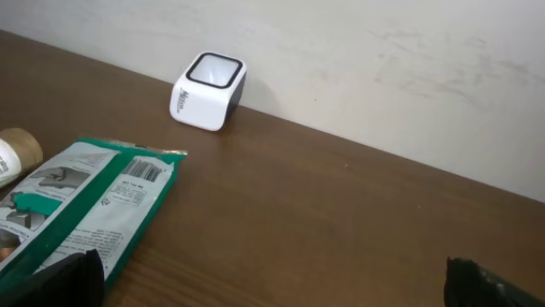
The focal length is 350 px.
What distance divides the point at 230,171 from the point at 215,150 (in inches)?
2.05

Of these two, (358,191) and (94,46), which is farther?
(94,46)

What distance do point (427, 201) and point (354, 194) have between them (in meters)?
0.117

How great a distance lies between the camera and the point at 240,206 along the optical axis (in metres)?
0.401

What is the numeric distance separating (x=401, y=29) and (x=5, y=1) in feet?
2.603

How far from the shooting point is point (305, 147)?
22.45 inches

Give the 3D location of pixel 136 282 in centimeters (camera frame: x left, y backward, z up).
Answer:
(11.2, -28.6, -10.7)

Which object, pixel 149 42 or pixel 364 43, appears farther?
pixel 149 42

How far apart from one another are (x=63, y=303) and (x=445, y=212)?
1.662ft

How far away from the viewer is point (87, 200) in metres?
0.330

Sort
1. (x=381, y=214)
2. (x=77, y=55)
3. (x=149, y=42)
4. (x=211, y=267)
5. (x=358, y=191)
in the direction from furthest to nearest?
(x=77, y=55), (x=149, y=42), (x=358, y=191), (x=381, y=214), (x=211, y=267)

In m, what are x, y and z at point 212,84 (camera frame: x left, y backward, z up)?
(0.093, -0.540, 0.108)

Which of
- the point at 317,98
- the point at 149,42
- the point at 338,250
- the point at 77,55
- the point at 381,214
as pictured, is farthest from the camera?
the point at 77,55

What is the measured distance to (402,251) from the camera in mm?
397

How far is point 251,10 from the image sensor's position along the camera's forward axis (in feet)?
1.921

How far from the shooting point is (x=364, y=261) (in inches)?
14.49

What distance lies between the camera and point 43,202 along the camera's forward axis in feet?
1.017

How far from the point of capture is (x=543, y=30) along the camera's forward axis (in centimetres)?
48.8

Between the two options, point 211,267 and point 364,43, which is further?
point 364,43

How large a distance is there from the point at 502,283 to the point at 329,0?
54.4 centimetres

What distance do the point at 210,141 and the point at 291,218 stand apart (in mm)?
187

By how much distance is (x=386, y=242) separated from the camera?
0.406 meters

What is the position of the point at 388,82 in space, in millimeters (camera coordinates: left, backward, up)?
(-193, -576, 118)
